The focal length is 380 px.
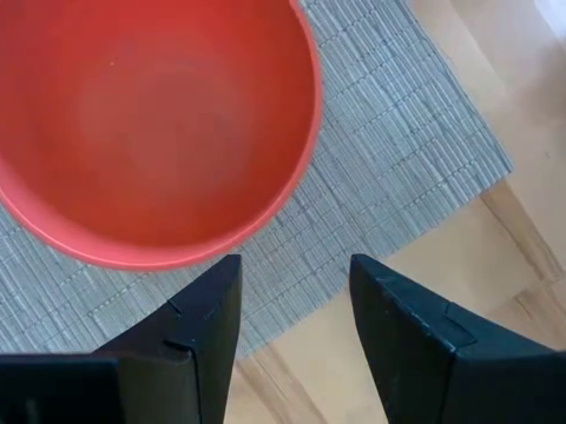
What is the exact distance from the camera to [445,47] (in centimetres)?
23.8

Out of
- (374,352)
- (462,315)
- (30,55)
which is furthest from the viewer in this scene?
(30,55)

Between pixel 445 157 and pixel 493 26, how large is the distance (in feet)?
0.288

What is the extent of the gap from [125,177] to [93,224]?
46 millimetres

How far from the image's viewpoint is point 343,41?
9.27 inches

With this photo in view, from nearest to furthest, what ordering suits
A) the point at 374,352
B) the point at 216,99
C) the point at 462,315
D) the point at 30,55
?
the point at 462,315, the point at 374,352, the point at 30,55, the point at 216,99

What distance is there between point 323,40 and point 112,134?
13.9 cm

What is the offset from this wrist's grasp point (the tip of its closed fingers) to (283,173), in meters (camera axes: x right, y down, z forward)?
(-0.007, -0.036, 0.063)

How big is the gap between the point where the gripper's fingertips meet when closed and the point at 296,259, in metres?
0.123

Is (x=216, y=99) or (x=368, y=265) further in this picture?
(x=216, y=99)

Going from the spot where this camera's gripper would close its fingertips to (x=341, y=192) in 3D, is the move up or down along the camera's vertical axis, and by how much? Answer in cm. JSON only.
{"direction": "up", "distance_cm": 3.1}

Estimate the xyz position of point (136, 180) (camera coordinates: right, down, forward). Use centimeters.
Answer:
(-8.5, -1.8, 21.5)

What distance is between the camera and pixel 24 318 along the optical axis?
0.228 metres

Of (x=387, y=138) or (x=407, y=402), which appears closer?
(x=407, y=402)

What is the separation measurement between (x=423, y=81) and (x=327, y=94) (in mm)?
60

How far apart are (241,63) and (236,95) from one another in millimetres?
18

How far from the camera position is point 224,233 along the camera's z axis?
166 millimetres

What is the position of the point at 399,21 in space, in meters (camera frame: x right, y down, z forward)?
(0.072, -0.118, 0.237)

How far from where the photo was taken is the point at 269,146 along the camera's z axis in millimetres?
206

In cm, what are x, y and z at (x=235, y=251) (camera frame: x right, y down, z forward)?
(-2.9, 2.4, 23.1)

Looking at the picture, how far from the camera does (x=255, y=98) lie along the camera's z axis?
21.5cm

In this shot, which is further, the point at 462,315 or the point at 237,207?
the point at 237,207

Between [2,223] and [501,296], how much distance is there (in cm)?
31.3

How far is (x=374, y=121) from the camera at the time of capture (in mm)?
236

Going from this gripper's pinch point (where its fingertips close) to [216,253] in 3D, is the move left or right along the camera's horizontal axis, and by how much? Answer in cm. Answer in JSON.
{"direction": "left", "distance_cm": 3.4}

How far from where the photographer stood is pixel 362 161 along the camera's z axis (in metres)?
0.235

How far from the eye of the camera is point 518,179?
0.239m
